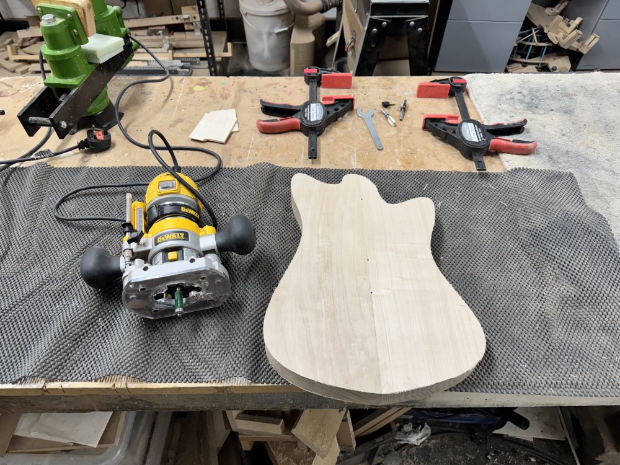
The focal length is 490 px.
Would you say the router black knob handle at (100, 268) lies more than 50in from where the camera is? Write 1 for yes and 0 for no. 0
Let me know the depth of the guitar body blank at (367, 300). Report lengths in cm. 76.4
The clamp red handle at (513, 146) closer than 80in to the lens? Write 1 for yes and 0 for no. 1
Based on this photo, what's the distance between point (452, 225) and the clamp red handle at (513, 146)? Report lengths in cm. 27.7
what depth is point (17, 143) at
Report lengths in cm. 111.2
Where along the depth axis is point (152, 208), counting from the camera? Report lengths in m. 0.866
